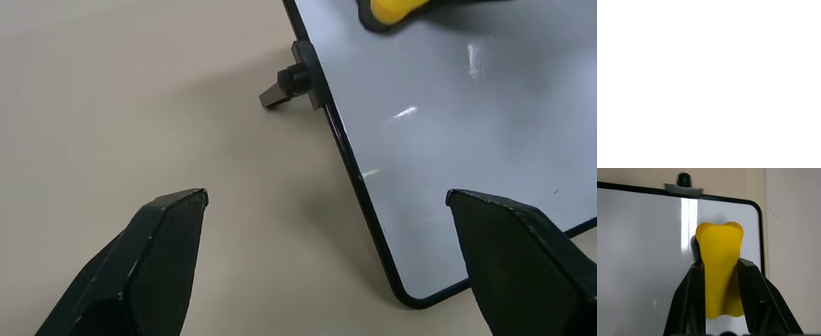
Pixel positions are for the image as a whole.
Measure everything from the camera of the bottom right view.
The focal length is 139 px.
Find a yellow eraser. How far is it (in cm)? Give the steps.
Pixel: (719, 241)
Endpoints: (719, 224), (722, 315)
Size in the image = sqrt((722 - 719)^2 + (315 - 224)^2) = 91 px
Real size: about 6.3 cm
Depth = focal length * real size / size in the image = 139 * 6.3 / 91 = 9.6 cm
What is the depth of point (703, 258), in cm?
9.3
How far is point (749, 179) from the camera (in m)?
0.136
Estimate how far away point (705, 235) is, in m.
0.093
